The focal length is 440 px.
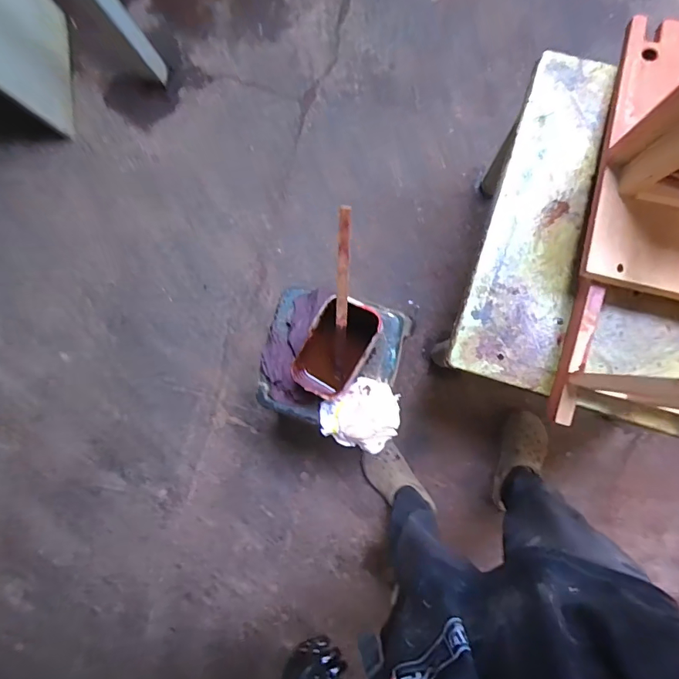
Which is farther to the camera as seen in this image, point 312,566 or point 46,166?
point 46,166

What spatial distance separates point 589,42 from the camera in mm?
1316

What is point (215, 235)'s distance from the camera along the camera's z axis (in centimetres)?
135.2

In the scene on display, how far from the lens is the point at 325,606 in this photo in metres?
1.272

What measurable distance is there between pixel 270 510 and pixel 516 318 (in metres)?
0.918

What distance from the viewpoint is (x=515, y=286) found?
777mm

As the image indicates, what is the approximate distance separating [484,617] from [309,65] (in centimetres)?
151.3

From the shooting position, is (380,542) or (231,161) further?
(231,161)

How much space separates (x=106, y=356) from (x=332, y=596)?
39.13 inches

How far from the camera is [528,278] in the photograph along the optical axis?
0.778m

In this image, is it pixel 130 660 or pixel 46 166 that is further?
pixel 46 166

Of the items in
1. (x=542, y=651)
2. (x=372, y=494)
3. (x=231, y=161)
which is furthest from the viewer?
(x=231, y=161)

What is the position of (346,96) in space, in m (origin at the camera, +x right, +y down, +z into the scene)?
(0.023, -0.756, 1.359)

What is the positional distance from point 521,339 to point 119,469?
3.996 feet

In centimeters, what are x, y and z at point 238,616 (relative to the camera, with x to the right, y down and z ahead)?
(-29.3, 80.8, 127.0)

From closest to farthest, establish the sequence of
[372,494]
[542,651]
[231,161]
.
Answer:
[542,651], [372,494], [231,161]

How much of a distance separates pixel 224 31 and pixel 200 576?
171.4cm

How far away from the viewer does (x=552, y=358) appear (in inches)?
30.11

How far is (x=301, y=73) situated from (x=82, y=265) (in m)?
0.923

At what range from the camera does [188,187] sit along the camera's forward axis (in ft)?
4.591

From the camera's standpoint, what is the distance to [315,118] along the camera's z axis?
1.371 metres

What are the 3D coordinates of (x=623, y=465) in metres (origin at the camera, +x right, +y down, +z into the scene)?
(0.780, 0.346, 1.197)

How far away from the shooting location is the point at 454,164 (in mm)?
1314
